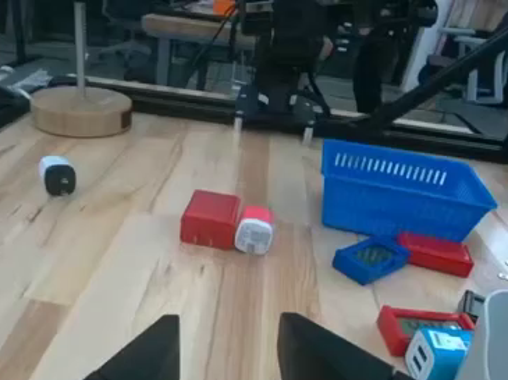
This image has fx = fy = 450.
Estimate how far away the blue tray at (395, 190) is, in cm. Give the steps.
Real size ≈ 14.4 cm
Edge pixels: (324, 183), (491, 209)
Size in the image = √((491 − 324)² + (209 − 183)²) = 169 px
Distance = focal length × real size ÷ size in the image = 450 × 14.4 ÷ 169 = 38.3 cm
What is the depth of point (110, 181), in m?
0.50
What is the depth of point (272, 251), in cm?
40.6
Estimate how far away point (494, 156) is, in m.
0.68
